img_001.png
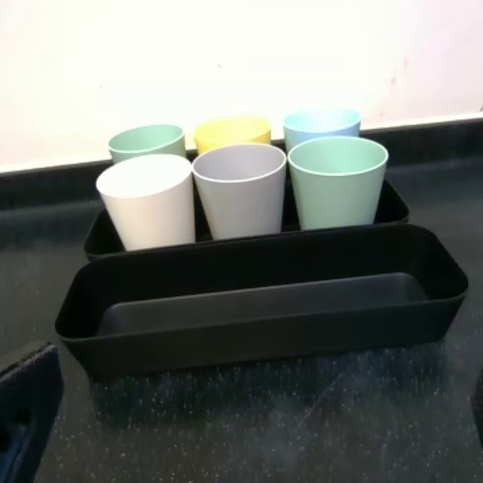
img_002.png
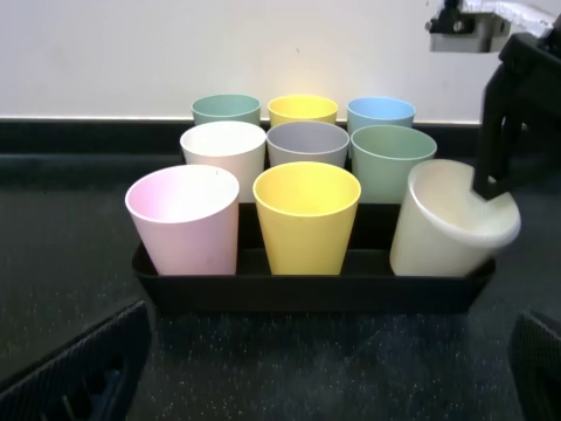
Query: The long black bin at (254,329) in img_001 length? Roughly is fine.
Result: I'd say 28 cm.
